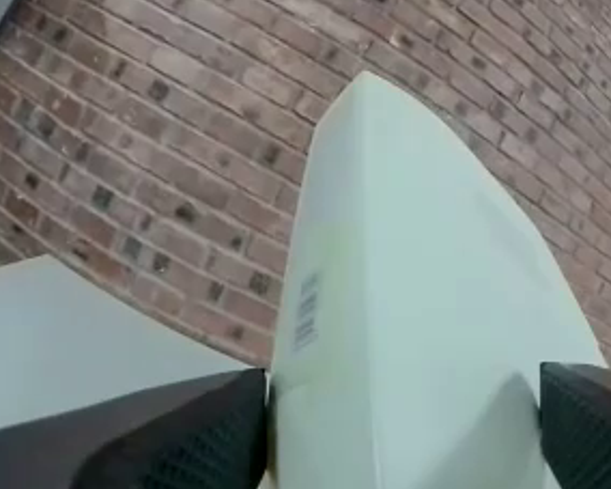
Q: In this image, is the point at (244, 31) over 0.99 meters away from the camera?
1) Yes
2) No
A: 2
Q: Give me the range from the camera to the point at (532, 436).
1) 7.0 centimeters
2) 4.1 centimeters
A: 1
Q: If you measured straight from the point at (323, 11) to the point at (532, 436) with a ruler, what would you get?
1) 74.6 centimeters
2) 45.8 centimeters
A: 1
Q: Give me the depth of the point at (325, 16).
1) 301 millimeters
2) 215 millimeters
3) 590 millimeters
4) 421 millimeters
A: 3
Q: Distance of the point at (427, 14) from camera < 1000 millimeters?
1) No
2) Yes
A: 2
